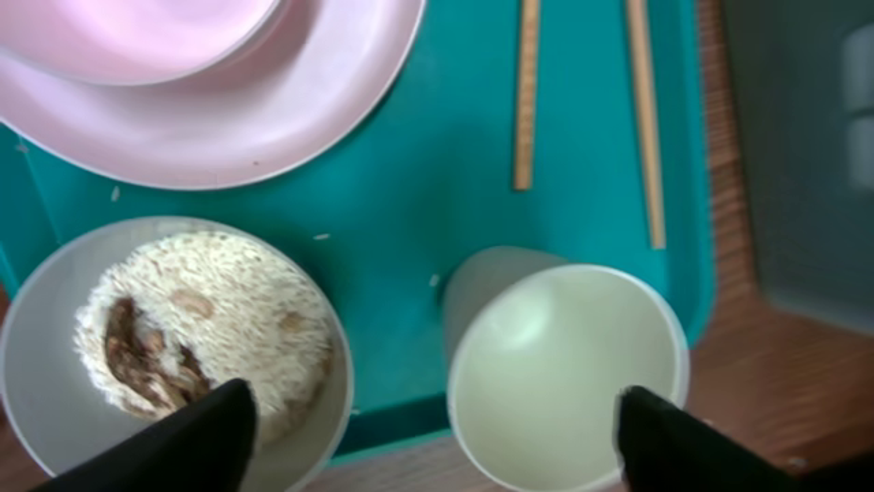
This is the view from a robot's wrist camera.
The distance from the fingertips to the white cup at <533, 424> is 3 inches.
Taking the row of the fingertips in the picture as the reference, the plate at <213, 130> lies above it.
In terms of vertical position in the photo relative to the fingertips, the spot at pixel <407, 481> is further down.
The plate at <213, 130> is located 6 inches from the end effector's fingertips.
